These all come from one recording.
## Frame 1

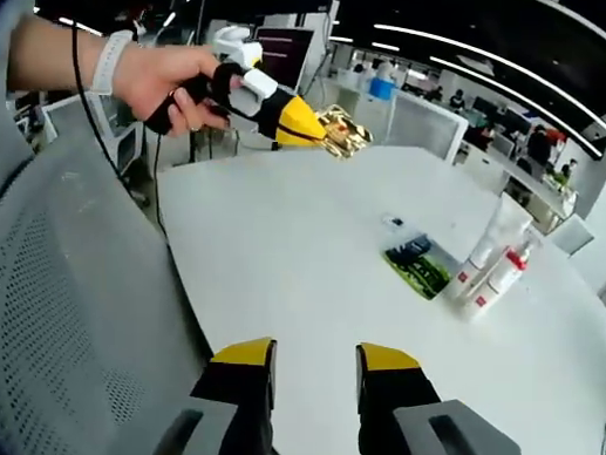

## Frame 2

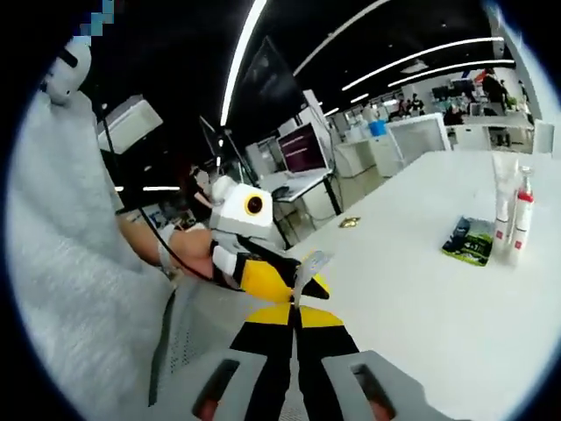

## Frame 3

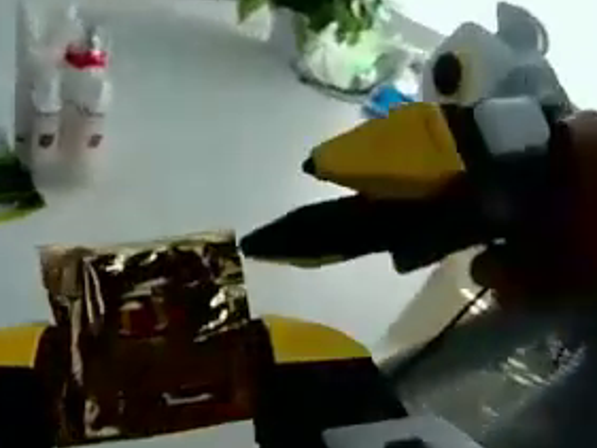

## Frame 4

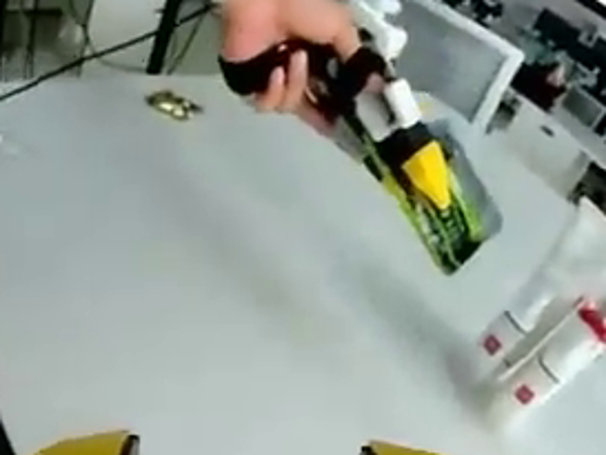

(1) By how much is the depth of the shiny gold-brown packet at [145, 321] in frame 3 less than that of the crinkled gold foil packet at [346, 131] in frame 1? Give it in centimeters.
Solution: 10.8cm.
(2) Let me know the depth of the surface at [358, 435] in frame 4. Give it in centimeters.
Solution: 30.1cm.
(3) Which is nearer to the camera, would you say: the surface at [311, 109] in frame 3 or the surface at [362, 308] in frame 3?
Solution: The surface at [362, 308] in frame 3.
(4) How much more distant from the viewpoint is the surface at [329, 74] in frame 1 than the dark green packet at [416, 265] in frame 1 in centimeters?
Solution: 308.9cm.
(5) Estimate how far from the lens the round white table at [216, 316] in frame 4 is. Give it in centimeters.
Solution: 33.3cm.
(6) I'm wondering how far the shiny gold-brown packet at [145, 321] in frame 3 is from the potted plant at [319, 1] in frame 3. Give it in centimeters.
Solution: 104.5cm.
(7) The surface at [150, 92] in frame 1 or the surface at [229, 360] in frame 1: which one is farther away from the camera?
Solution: The surface at [150, 92] in frame 1.
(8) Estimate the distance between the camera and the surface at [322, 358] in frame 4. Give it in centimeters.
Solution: 34.4cm.
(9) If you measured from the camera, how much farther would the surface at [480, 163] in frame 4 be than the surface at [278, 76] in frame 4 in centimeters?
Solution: 60.0cm.
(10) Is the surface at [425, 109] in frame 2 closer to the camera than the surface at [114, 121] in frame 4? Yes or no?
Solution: No.
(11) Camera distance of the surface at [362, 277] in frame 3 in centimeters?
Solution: 47.3cm.
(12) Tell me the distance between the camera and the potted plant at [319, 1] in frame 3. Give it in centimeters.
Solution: 100.0cm.
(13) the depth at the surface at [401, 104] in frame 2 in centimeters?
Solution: 395.0cm.
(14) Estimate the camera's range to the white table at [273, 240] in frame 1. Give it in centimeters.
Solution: 38.0cm.
